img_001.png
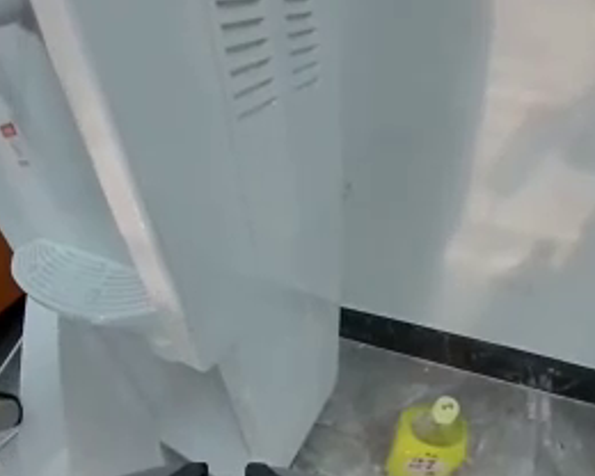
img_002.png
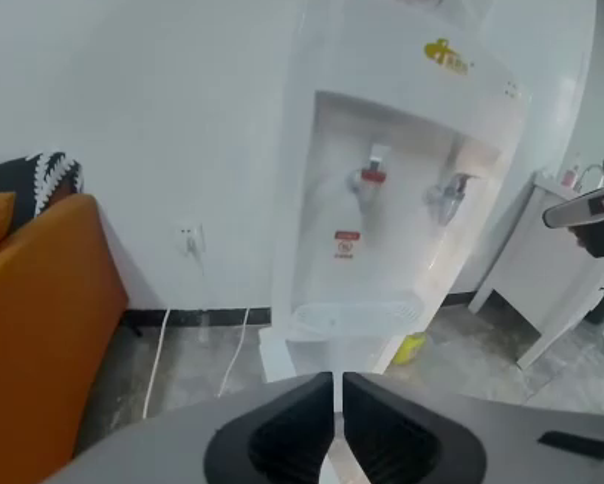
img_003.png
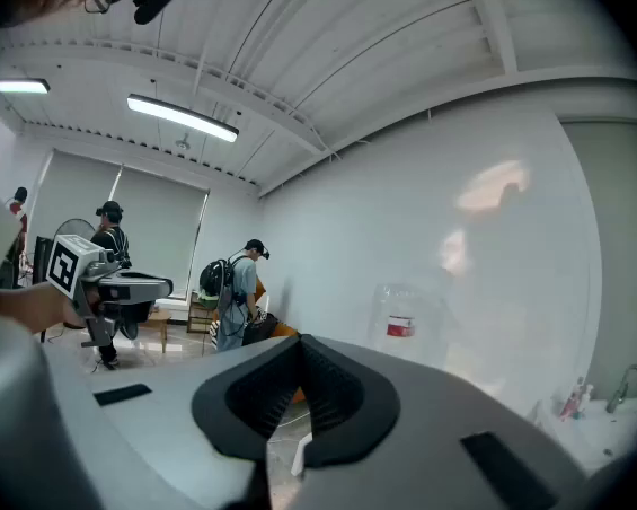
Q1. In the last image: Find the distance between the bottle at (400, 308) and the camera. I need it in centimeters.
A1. 77.5cm.

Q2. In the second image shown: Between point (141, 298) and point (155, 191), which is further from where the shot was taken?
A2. The farther one is point (141, 298).

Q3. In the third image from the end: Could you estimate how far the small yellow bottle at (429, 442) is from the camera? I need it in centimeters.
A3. 40.4cm.

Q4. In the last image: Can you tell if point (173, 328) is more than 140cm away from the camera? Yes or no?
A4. yes

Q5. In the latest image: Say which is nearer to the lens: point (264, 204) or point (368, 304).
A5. Point (368, 304) is nearer.

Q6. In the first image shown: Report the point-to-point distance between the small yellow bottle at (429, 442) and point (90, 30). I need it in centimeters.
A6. Roughly 52.5cm in a straight line.

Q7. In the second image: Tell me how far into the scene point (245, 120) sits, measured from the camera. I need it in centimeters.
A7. 50.4cm from the camera.

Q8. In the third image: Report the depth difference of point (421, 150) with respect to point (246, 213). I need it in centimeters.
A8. Approximately -203.6cm.

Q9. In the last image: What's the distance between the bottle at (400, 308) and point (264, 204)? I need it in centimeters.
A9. approx 319.6cm

